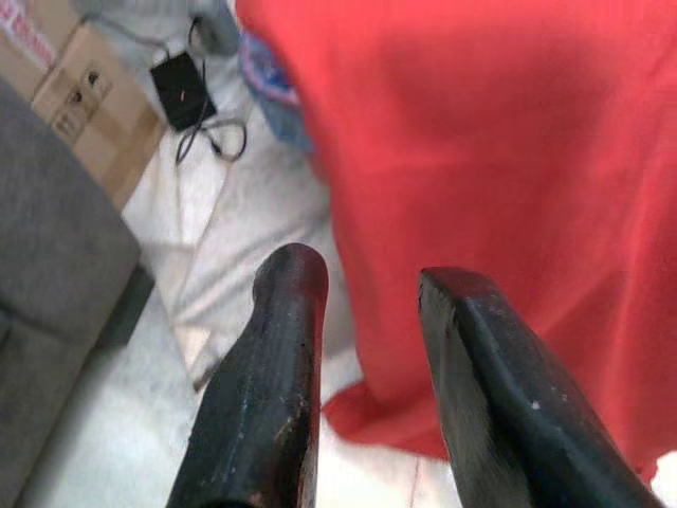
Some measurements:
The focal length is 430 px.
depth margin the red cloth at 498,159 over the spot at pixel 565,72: 2.9 cm.
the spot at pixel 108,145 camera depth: 76.8 cm.
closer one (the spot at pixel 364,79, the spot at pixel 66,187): The spot at pixel 364,79.
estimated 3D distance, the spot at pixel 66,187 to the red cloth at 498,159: 52.3 cm.
